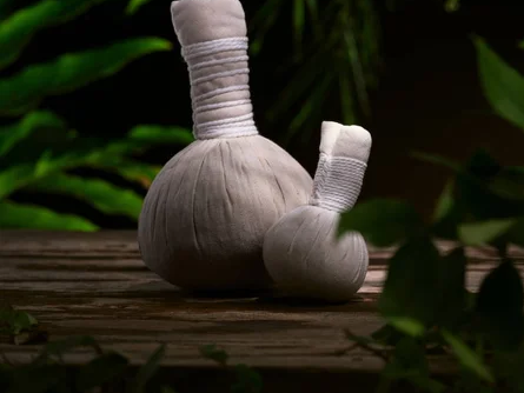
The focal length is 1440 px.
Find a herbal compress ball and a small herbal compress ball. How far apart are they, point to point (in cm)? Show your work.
Herbal compress ball: pixel (218, 165), depth ≈ 85.5 cm
Small herbal compress ball: pixel (317, 224), depth ≈ 82.8 cm
Gap in the image plane ≈ 6.8 cm
Depth gap = 85.5 - 82.8 = 2.7 cm
Distance = √(gap in the image plane² + depth gap²) = √(6.8² + 2.7²) = 7.3 cm
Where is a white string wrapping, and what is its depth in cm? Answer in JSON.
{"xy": [211, 97], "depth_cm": 88.1}
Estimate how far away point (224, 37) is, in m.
0.881
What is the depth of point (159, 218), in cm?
85.6
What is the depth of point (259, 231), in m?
0.848
